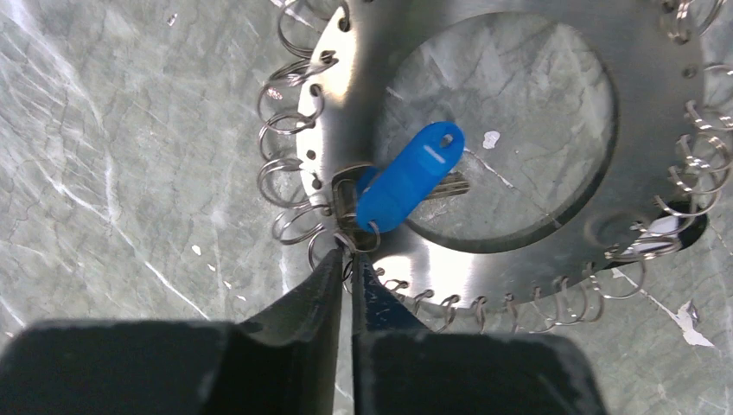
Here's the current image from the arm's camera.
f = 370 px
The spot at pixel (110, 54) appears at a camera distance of 13.0 cm.
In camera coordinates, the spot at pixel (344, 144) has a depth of 13.9 cm.
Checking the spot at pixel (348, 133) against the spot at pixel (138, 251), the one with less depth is the spot at pixel (348, 133).
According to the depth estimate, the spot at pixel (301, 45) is 12.7 cm from the camera.
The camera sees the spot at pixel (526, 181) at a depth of 14.4 cm.
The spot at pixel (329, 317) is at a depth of 7.9 cm.
